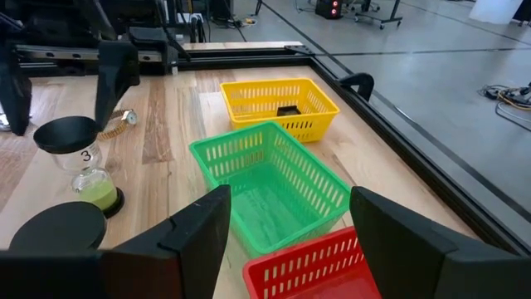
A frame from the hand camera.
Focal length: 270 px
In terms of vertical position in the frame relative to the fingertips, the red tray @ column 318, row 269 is further down.
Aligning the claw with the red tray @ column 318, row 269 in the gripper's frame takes 3.4cm right and 12.0cm down.
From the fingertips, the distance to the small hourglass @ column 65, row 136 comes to 21.5cm.
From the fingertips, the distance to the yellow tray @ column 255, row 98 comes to 34.8cm.
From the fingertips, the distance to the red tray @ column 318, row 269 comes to 15.1cm.
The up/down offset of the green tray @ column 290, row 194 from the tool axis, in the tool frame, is 10.7cm down.
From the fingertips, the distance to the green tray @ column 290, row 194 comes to 21.8cm.
